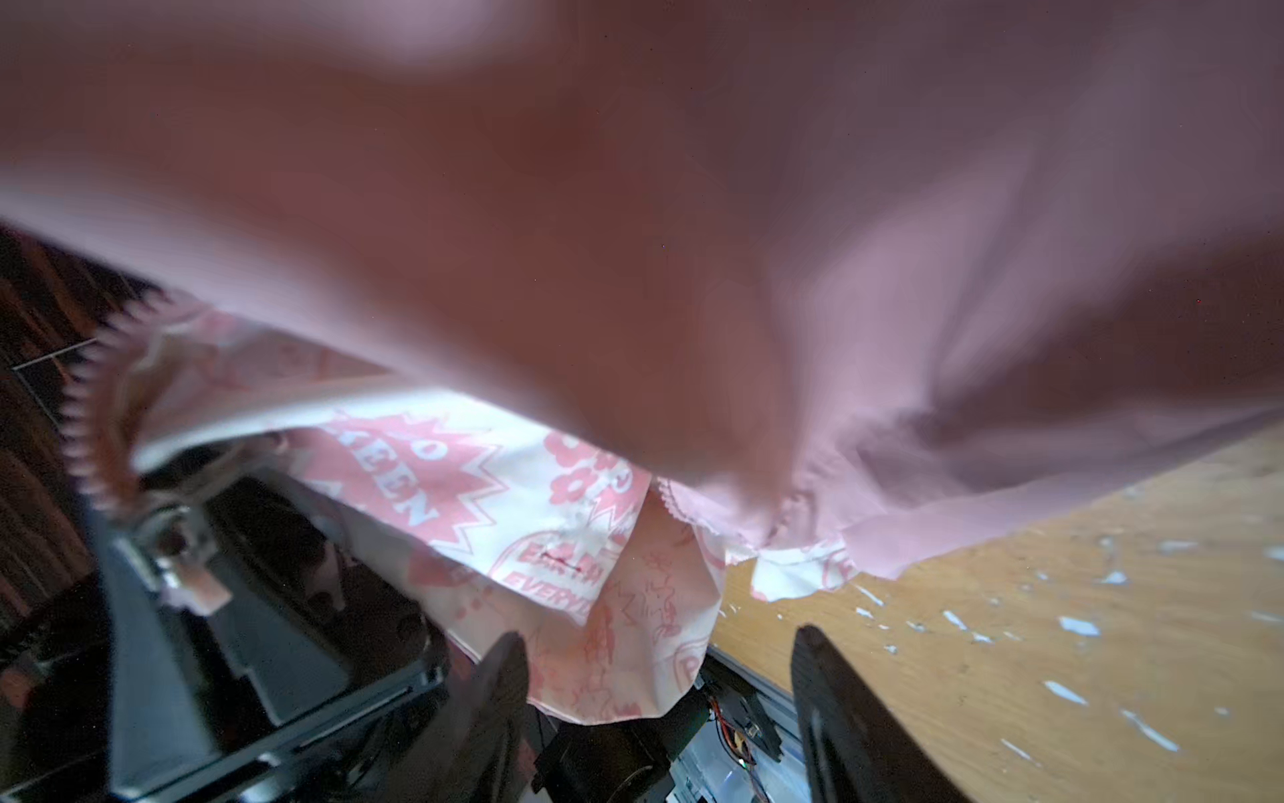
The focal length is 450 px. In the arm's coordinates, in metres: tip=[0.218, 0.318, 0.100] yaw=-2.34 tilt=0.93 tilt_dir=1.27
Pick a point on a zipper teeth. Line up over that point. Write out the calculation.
Zipper teeth: at (127, 330)
Where the gripper would land: (815, 490)
Error right in the picture ≈ -0.095 m
Error up in the picture ≈ 0.049 m
Picture right, in the arm's axes = (cos(yaw), sin(yaw)) = (cos(-2.34), sin(-2.34)) = (-0.696, -0.718)
Picture up, in the arm's axes = (-sin(yaw), cos(yaw)) = (0.718, -0.696)
Move = error right × picture right + error up × picture up = -0.095 × (-0.696, -0.718) + 0.049 × (0.718, -0.696) = (0.101, 0.034) m
Goal = tip + move = (0.218, 0.318) + (0.101, 0.034) = (0.319, 0.352) m
Length of the move = √(0.101² + 0.034²) = 0.107 m
Already lined up (within 0.02 m)? 0.107 ≥ 0.02, so no
